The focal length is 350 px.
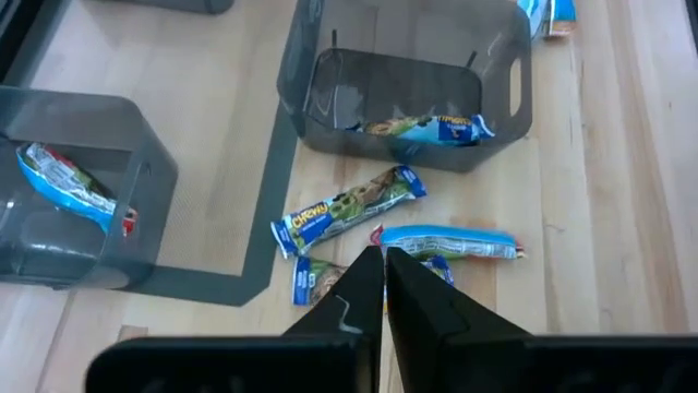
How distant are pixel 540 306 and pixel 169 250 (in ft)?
1.05

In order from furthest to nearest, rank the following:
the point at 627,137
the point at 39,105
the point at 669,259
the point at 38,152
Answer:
the point at 627,137 > the point at 669,259 > the point at 38,152 > the point at 39,105

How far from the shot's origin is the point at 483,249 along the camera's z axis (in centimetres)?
28.6

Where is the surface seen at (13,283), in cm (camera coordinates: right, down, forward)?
(-27.6, 6.8, 28.6)

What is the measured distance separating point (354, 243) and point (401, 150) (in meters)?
0.09

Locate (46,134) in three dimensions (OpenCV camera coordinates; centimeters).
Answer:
(-27.1, -5.8, 30.9)

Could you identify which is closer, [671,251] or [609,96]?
[671,251]

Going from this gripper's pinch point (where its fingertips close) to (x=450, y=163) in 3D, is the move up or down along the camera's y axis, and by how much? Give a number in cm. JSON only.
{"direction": "up", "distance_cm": 5.2}

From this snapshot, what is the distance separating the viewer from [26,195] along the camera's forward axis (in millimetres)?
308

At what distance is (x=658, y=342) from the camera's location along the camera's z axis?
35 mm

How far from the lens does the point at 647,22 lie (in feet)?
1.32

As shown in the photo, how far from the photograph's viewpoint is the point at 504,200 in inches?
12.94

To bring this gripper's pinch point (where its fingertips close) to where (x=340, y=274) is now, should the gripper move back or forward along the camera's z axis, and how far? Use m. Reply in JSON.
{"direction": "forward", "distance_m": 0.167}

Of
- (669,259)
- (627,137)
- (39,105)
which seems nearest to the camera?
(39,105)

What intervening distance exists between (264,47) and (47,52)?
0.720 feet

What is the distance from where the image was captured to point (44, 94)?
25.6 centimetres

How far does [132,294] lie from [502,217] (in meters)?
0.33

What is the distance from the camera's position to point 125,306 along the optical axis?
286 mm

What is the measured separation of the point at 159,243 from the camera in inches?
11.88

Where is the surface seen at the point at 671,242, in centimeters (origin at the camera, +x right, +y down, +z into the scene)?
(29.5, 4.0, 32.3)

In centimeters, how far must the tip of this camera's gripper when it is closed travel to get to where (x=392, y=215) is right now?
21.0

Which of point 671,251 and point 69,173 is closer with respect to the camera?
point 69,173

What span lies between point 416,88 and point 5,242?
39.4 centimetres

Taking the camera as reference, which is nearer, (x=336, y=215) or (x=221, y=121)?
(x=336, y=215)

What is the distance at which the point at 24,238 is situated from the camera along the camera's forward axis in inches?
11.72

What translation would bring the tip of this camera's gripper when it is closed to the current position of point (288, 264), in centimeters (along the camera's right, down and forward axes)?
(-6.4, 3.6, 19.2)

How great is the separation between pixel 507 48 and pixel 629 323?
0.26 metres
